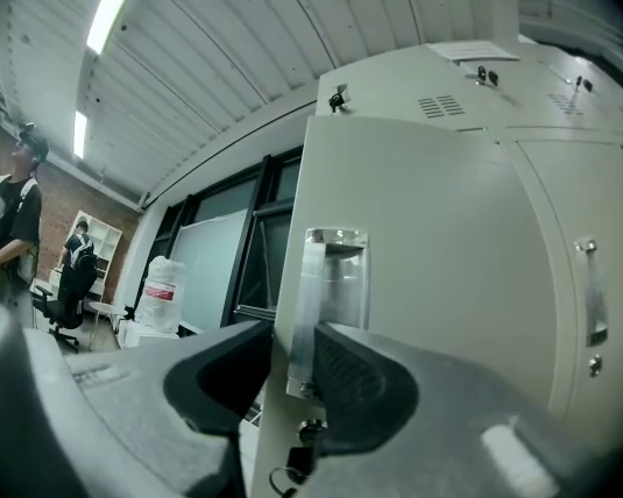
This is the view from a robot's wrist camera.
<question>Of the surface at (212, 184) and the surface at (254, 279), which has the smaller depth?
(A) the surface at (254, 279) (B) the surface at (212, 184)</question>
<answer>A</answer>
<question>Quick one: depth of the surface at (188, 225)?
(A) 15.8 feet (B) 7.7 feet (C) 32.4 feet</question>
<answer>B</answer>
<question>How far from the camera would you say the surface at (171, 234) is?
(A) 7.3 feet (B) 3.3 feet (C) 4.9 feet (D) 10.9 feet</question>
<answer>A</answer>
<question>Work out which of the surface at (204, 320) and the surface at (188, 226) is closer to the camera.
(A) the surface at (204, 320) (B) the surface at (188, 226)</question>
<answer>A</answer>
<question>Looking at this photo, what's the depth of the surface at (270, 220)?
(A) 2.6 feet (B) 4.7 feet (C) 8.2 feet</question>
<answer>B</answer>
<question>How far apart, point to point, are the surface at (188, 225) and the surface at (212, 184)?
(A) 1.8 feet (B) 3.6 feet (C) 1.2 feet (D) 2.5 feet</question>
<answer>D</answer>
